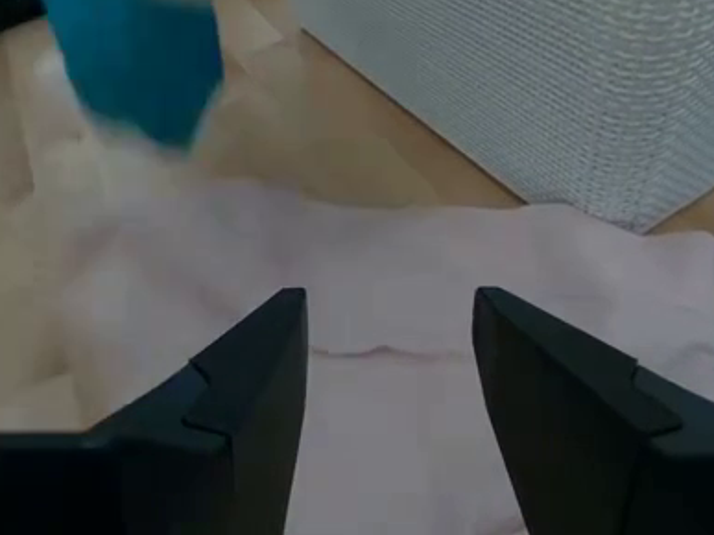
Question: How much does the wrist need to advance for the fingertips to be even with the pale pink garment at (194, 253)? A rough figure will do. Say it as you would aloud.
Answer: Twenty-two centimetres.

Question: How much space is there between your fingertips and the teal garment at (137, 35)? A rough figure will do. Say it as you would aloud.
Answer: Seventeen centimetres.

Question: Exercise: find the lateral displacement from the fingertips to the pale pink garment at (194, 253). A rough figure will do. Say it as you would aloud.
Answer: Nine centimetres to the left.

